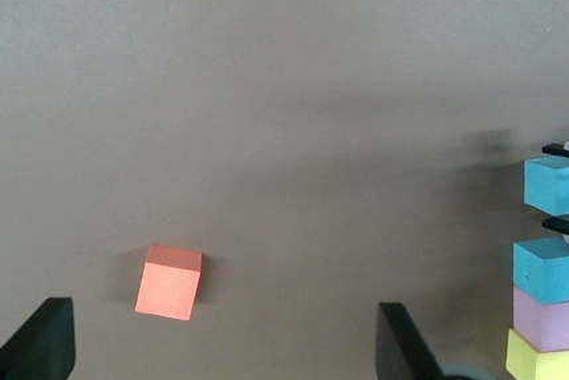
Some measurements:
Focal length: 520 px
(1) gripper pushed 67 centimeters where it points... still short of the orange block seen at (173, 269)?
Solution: no
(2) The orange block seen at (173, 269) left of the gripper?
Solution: yes
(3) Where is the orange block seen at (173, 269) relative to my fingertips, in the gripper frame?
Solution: left: 8.6 centimeters, down: 12.3 centimeters, forward: 39.9 centimeters
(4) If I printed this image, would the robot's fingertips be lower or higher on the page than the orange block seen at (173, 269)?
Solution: lower
